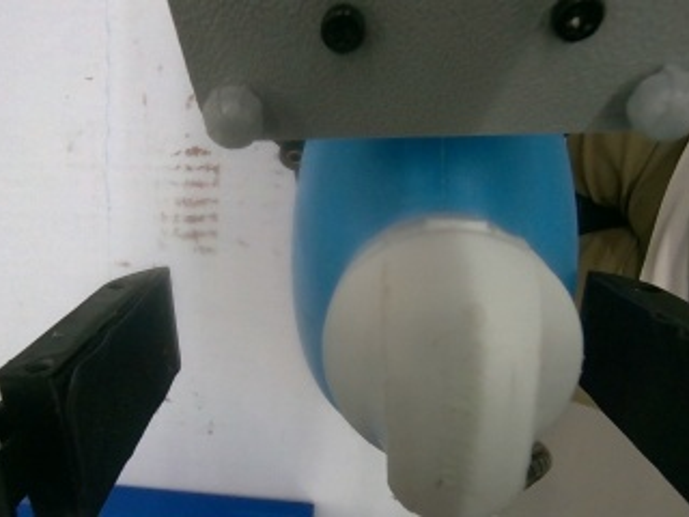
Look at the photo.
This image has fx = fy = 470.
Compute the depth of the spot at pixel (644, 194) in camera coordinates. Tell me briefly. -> Around 0.424 metres.
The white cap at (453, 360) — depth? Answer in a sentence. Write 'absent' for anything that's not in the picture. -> The camera is 0.061 metres from the white cap at (453, 360).
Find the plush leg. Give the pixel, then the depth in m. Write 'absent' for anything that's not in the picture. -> absent
